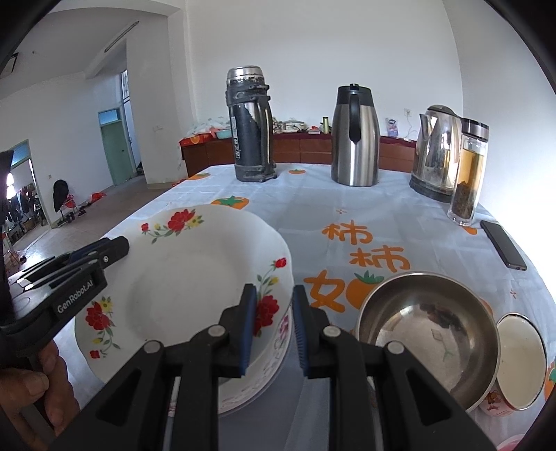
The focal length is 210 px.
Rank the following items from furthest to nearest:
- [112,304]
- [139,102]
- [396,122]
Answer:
[139,102], [396,122], [112,304]

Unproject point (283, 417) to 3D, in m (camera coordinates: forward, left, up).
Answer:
(0.116, -0.009, -0.133)

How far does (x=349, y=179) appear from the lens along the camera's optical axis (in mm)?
494

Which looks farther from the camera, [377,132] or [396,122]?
[396,122]

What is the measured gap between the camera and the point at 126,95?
386.3cm

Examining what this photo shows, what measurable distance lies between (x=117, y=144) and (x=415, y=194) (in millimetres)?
6575

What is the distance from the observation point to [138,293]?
15.5cm

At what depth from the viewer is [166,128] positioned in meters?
2.821

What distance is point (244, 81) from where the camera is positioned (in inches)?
16.93

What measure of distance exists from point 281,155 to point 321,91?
0.942 meters

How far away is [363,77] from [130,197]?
4254mm

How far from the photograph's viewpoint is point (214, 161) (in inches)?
96.40

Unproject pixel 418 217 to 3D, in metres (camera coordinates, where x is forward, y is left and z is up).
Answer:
(0.345, -0.288, 0.040)

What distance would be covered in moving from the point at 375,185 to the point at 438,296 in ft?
1.415

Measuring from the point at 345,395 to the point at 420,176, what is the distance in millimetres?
578

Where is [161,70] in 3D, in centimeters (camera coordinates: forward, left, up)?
(224.8, 174.4, 264.2)

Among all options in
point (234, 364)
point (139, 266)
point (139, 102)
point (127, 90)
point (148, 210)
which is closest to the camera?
point (234, 364)

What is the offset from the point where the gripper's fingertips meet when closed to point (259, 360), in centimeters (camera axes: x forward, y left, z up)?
(-3.4, 0.8, -2.7)

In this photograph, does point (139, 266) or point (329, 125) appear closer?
point (139, 266)

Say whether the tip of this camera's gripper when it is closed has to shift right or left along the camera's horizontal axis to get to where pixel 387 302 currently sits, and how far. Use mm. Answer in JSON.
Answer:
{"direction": "right", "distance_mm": 89}

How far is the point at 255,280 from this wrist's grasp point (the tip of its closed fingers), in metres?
0.023

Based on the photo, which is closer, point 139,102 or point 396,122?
point 396,122

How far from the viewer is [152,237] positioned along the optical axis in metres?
0.183

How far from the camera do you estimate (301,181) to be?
543mm

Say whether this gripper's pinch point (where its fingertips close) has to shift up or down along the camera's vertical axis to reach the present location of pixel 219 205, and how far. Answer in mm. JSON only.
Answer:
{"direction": "up", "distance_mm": 66}

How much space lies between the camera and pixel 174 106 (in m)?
2.564

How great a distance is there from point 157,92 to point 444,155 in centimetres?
379.6
